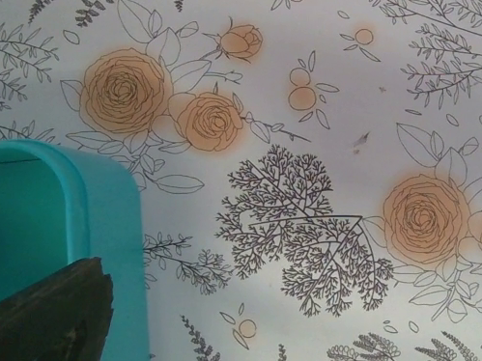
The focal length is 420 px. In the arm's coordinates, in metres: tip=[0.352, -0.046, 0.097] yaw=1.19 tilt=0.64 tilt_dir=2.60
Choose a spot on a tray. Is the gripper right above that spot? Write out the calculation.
Tray: pixel (5, 207)
Going straight down, the gripper lands at: (288, 248)
Offset right in the image ≈ -0.119 m
Offset up in the image ≈ 0.018 m
Image right, in the arm's axes = (cos(yaw), sin(yaw)) = (cos(1.19), sin(1.19)) = (0.372, 0.928)
Image up, in the arm's axes = (-sin(yaw), cos(yaw)) = (-0.928, 0.372)
Move = offset right * image right + offset up * image up = -0.119 * (0.372, 0.928) + 0.018 * (-0.928, 0.372) = (-0.061, -0.104) m
Goal = tip + move = (0.352, -0.046) + (-0.061, -0.104) = (0.291, -0.150) m
Length of the move = sqrt((-0.061)^2 + (-0.104)^2) = 0.121 m
Lined up (within 0.02 m)? 0.121 >= 0.02, so no
